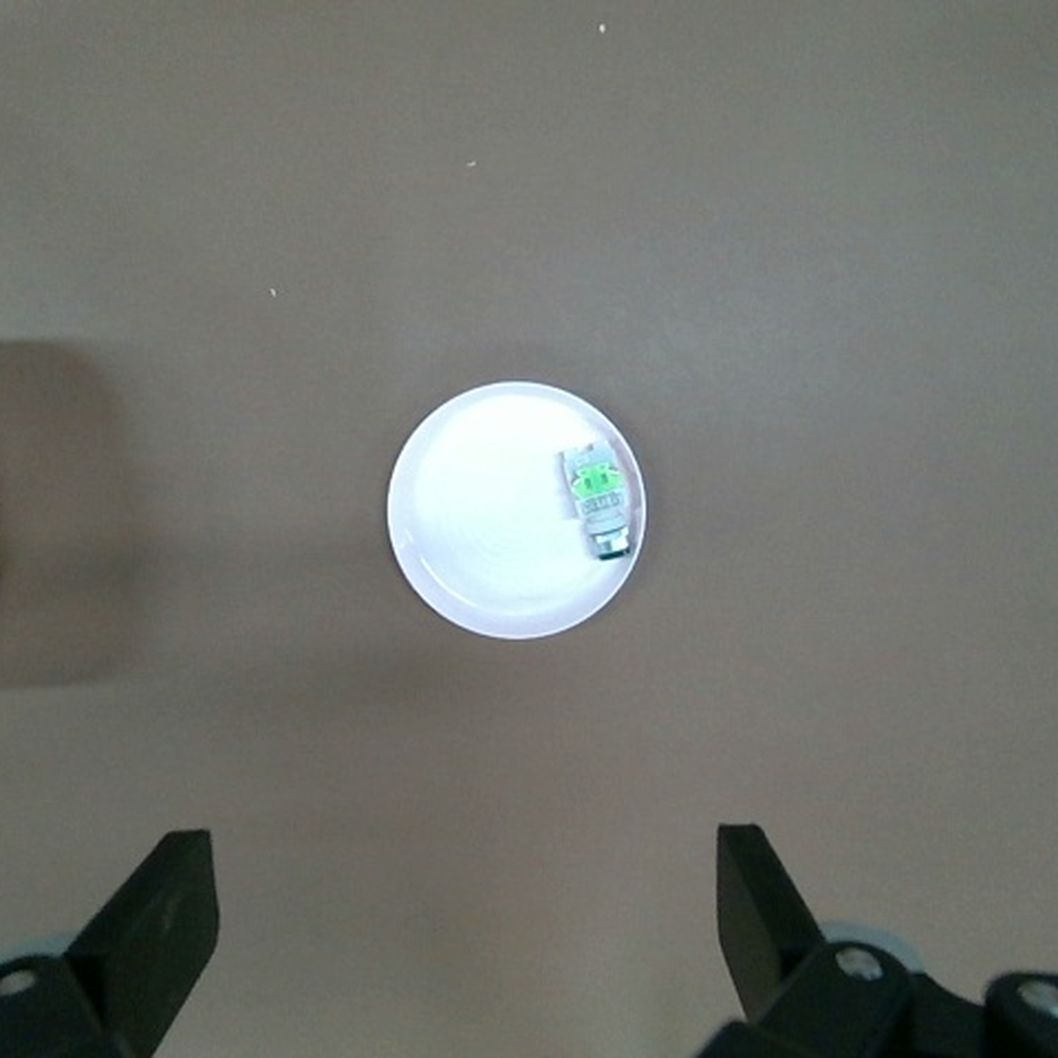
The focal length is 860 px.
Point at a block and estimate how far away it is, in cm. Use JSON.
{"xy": [596, 494], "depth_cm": 59.6}
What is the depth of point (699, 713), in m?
0.643
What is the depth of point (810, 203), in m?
0.598
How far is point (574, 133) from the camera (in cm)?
59.3
